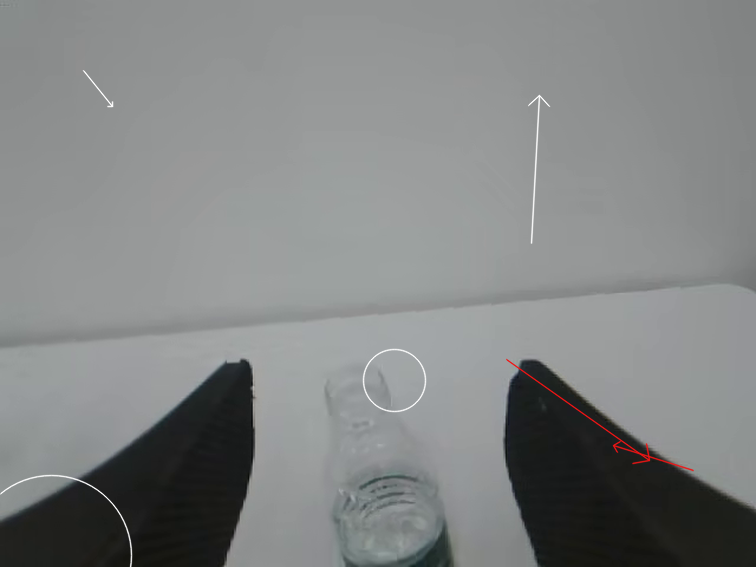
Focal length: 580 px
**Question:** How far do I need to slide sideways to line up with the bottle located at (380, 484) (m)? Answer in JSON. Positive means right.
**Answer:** {"right_m": 0.004}

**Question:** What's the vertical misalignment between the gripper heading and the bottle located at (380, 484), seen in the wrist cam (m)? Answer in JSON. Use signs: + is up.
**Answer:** {"up_m": -0.144}

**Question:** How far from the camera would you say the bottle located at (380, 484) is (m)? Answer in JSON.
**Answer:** {"result_m": 0.285}

